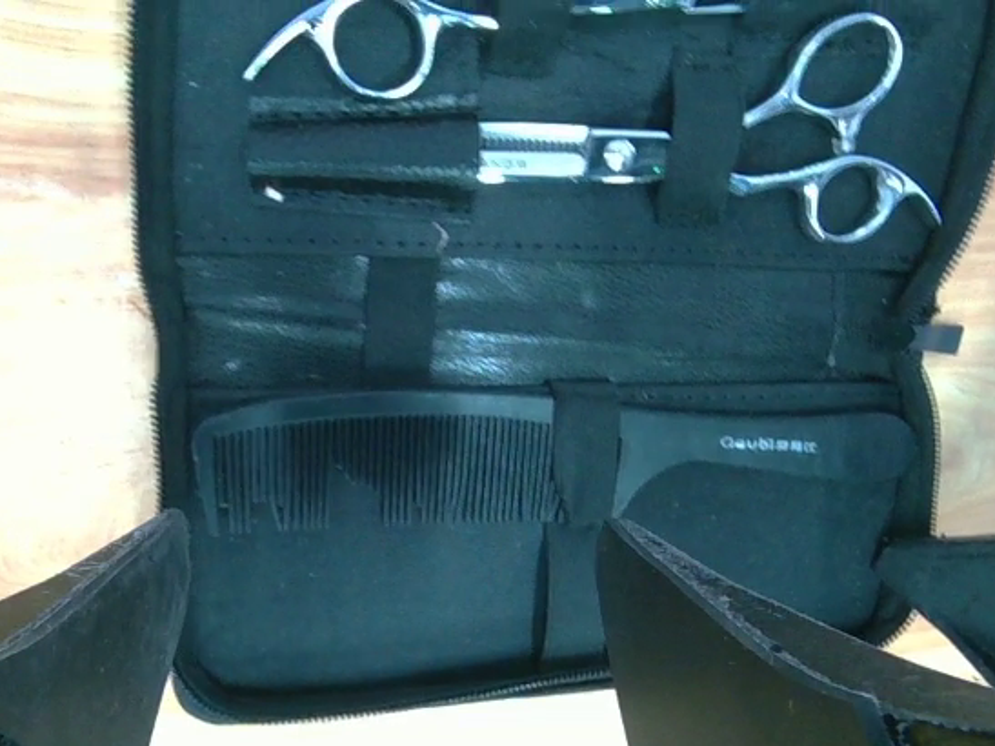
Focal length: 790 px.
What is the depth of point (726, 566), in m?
0.231
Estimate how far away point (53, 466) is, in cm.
19.8
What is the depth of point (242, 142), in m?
0.177
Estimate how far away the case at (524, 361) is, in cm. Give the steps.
Real size ≈ 21.0 cm
Endpoints: (160, 361), (921, 361)
Apparent size = 921 − 160 = 761 px
Depth = focal length × real size / apparent size = 790 × 21.0 / 761 = 21.8 cm
